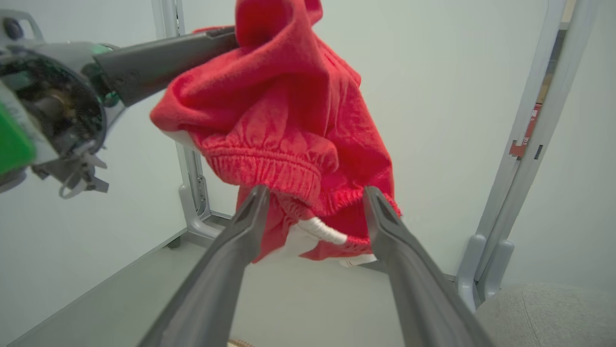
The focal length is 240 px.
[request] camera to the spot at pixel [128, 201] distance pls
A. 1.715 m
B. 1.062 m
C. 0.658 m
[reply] C
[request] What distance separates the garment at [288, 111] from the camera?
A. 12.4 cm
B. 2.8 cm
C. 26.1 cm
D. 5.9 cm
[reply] A
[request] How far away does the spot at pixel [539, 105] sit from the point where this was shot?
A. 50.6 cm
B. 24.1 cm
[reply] A
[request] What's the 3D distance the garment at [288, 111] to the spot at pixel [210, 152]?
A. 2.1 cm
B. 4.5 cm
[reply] B
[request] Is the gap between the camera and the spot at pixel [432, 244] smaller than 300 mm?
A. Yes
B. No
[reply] B
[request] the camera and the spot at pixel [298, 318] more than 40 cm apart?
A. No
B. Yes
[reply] B
